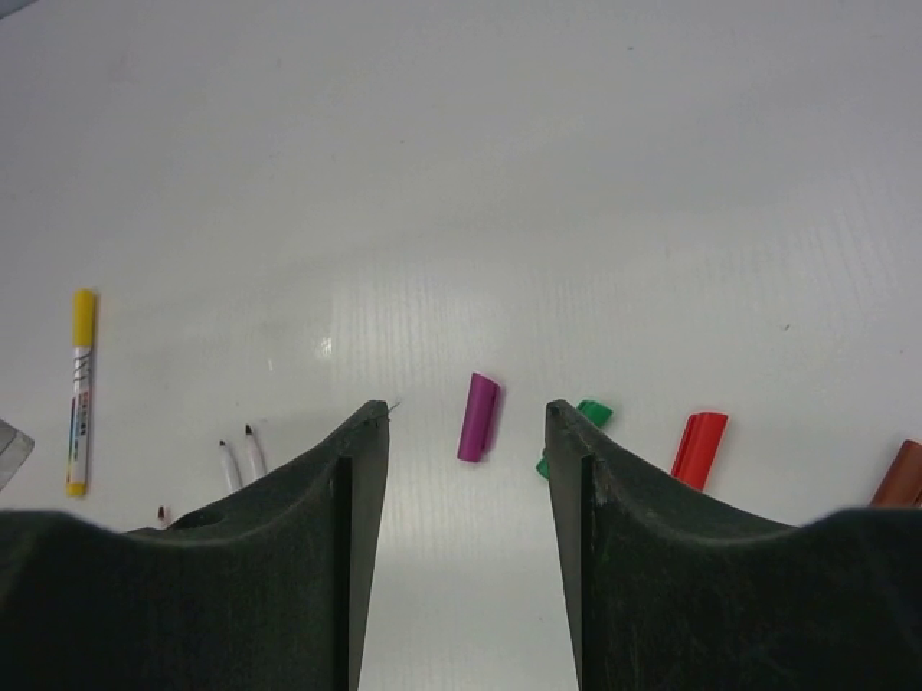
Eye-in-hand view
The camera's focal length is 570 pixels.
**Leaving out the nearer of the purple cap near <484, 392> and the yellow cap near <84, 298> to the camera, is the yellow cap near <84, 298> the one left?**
yes

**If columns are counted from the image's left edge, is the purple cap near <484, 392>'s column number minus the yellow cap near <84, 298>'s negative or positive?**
positive

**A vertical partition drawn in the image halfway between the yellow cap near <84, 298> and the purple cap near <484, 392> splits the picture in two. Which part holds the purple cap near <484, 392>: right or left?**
right

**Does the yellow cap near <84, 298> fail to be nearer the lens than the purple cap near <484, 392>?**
yes

